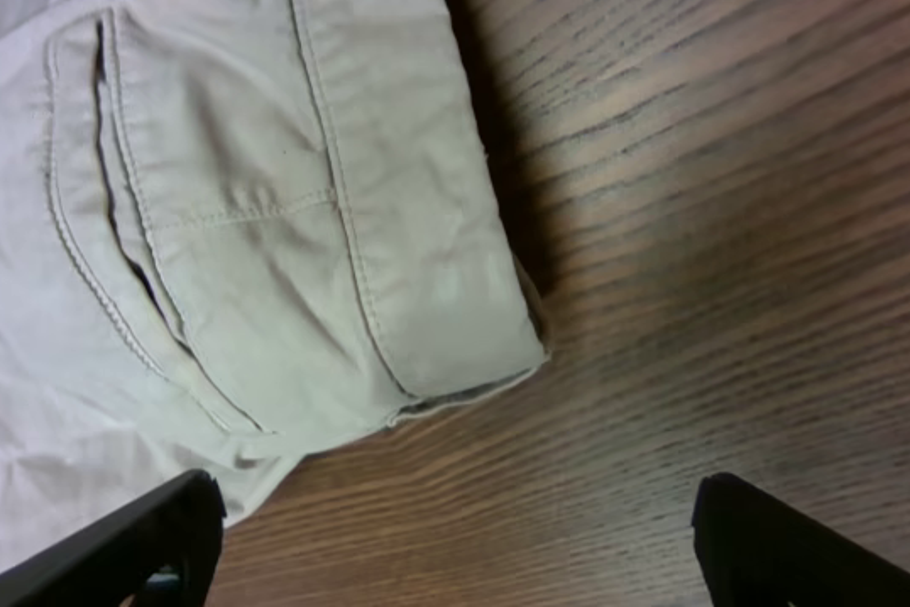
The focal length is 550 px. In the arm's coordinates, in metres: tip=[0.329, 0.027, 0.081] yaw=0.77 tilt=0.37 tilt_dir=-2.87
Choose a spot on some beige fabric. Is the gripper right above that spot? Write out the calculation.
Beige fabric: at (219, 279)
Spot straight below the gripper: (540, 358)
Gap right in the picture ≈ -0.104 m
Gap up in the picture ≈ 0.020 m
Picture right, in the arm's axes = (cos(yaw), sin(yaw)) = (cos(0.77), sin(0.77)) = (0.718, 0.696)
Picture up, in the arm's axes = (-sin(yaw), cos(yaw)) = (-0.696, 0.718)
Move = gap right · picture right + gap up · picture up = -0.104 · (0.718, 0.696) + 0.020 · (-0.696, 0.718) = (-0.089, -0.058) m
Target = tip + move = (0.329, 0.027) + (-0.089, -0.058) = (0.240, -0.031) m
Distance to move = √((-0.089)² + (-0.058)²) = 0.106 m
Lined up (within 0.02 m)? 0.106 ≥ 0.02, so no
